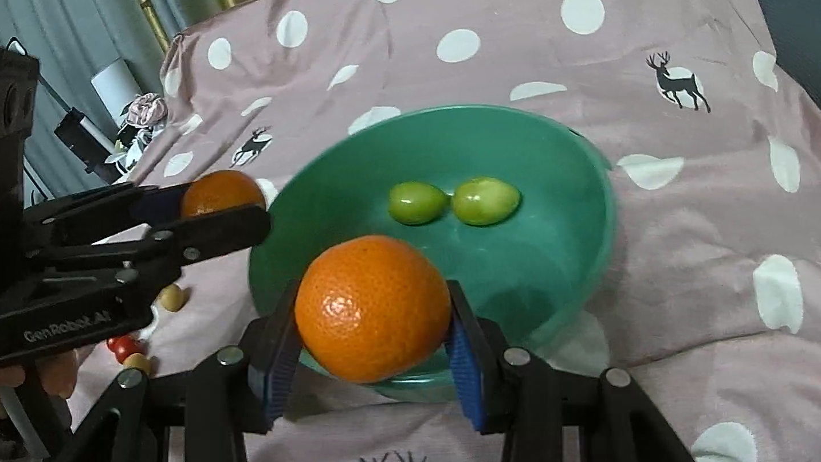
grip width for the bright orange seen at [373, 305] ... 1.7 inches
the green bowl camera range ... 8.4 inches
